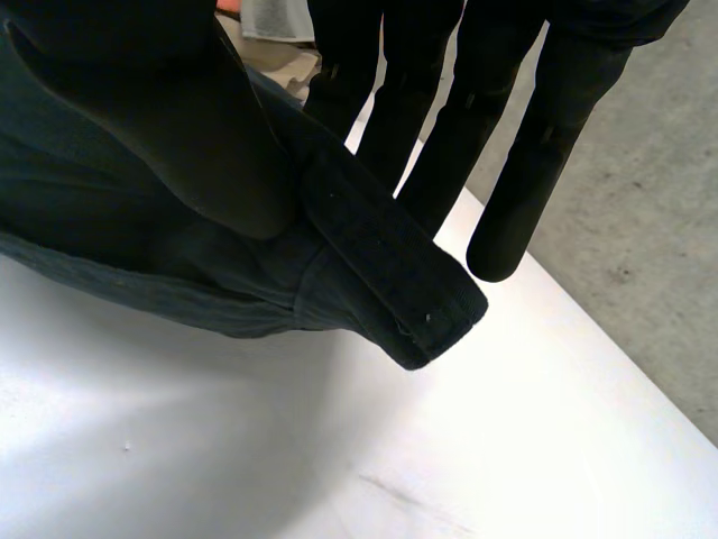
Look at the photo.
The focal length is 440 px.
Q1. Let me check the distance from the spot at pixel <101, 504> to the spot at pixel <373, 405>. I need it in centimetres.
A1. I'd say 15.3 cm.

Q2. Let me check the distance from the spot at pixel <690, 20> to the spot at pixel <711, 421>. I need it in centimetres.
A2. I'd say 49.8 cm.

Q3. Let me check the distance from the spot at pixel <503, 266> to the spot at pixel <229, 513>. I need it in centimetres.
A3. I'd say 15.5 cm.

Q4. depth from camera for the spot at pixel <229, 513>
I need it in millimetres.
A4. About 190 mm from the camera.

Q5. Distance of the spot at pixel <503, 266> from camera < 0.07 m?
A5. nope

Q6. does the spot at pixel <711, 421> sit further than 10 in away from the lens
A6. yep

